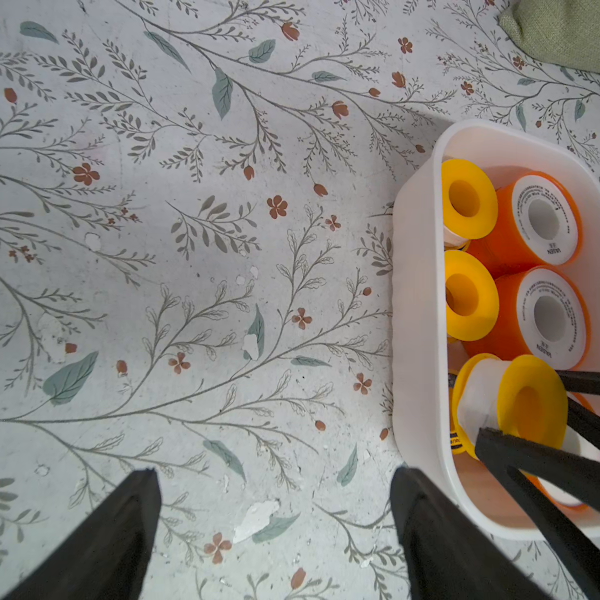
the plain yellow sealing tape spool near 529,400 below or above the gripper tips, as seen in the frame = above
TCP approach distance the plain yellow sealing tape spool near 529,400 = 2.9 inches
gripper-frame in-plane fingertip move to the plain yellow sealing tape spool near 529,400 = right: 5.1 inches, down: 1.5 inches
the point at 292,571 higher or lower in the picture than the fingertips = lower
